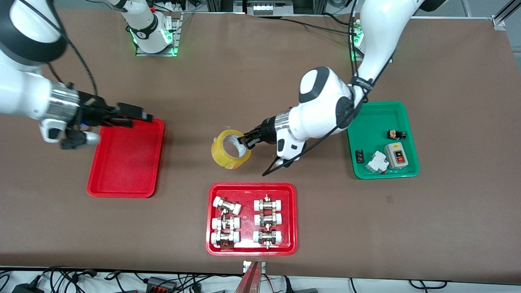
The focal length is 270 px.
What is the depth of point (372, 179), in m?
1.057
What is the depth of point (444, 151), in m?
1.113
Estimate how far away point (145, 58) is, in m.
1.262
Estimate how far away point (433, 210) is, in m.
1.033
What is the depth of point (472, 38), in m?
1.302
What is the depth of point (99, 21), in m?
1.330
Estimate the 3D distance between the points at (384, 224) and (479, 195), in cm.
40.7
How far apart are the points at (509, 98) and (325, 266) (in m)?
1.126
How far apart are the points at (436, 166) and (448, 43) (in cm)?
64.6
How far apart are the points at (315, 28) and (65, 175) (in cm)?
129.7
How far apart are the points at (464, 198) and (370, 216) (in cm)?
38.7
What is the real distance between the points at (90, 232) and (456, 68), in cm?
172.7
